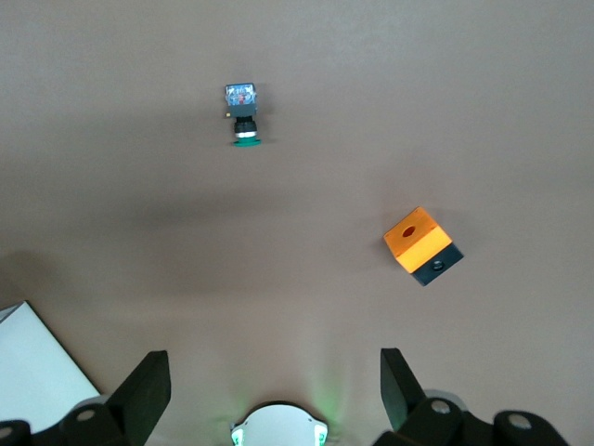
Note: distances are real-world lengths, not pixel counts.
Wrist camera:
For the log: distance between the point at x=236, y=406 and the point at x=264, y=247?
about 35.4 cm

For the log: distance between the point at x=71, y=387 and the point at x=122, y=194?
about 35.9 cm

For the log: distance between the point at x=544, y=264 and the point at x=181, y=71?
about 62.6 cm

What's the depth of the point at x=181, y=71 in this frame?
about 45.7 cm

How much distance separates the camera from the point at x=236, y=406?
about 69.7 cm

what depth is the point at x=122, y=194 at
about 52.1 cm

